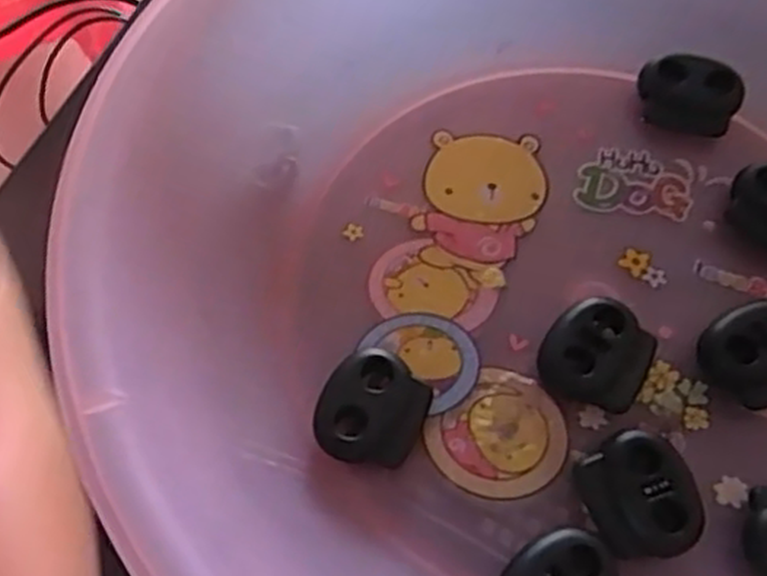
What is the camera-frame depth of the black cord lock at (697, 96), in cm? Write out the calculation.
Opposite edges: (637, 95), (744, 95)
True size across the view: about 2.4 cm
Apparent size = 744 - 637 = 107 px
Focal length: about 880 px
Depth = focal length * true size / apparent size = 880 * 2.4 / 107 = 19.7 cm
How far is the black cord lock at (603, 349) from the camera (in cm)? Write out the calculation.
Opposite edges: (615, 300), (567, 402)
True size across the view: about 2.1 cm
Apparent size = sqrt((615 - 567)^2 + (402 - 300)^2) = 113 px
Depth = focal length * true size / apparent size = 880 * 2.1 / 113 = 16.4 cm
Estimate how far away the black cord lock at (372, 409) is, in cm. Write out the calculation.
Opposite edges: (392, 354), (348, 464)
True size across the view: about 2.2 cm
Apparent size = sqrt((392 - 348)^2 + (464 - 354)^2) = 118 px
Depth = focal length * true size / apparent size = 880 * 2.2 / 118 = 16.4 cm
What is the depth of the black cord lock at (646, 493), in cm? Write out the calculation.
Opposite edges: (607, 438), (676, 556)
True size across the view: about 2.4 cm
Apparent size = sqrt((676 - 607)^2 + (556 - 438)^2) = 137 px
Depth = focal length * true size / apparent size = 880 * 2.4 / 137 = 15.4 cm
